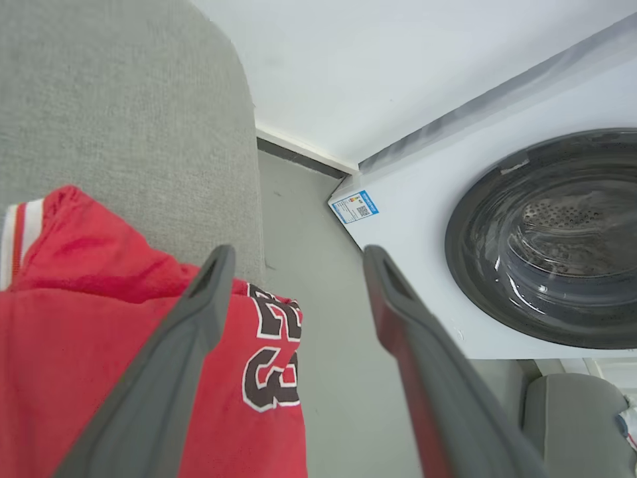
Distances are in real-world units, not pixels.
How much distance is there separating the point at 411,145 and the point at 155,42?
638 millimetres

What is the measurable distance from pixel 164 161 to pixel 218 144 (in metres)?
0.055

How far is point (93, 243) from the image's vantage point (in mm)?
142

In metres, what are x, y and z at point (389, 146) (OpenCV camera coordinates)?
(0.180, -0.239, 0.847)

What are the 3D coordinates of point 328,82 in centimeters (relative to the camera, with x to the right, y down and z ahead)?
(1.9, -29.0, 60.0)

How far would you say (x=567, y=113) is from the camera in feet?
1.773

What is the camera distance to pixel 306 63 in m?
0.552

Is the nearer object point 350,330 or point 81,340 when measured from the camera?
point 81,340

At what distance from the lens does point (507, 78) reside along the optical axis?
2.149 ft

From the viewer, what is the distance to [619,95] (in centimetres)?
49.8

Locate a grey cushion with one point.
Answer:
[572,417]

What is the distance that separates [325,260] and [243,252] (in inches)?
22.31

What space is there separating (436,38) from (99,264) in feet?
1.992

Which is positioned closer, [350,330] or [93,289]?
[93,289]

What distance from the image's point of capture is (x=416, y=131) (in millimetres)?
792

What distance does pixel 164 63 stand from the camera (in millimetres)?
238

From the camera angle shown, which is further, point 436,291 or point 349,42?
point 436,291

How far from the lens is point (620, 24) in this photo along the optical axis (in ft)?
1.812
